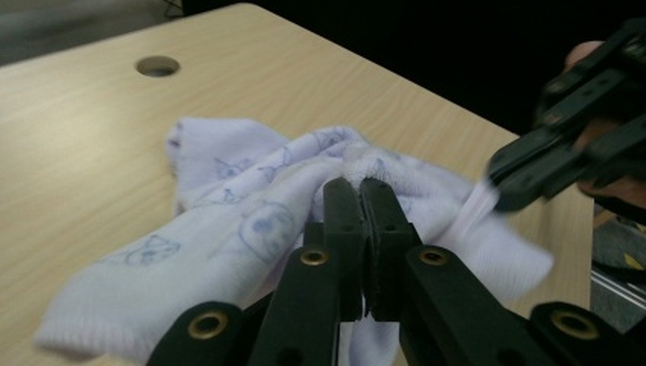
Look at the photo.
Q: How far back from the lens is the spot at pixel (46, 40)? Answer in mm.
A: It's about 1445 mm away.
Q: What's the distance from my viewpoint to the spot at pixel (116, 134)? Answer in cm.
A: Roughly 31.6 cm.
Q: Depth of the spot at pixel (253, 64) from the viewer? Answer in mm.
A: That's 447 mm.
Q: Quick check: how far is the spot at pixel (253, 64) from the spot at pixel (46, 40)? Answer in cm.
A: Approximately 157.4 cm.
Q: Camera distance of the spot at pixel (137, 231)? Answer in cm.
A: The depth is 25.6 cm.
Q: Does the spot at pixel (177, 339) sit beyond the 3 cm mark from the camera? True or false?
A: true
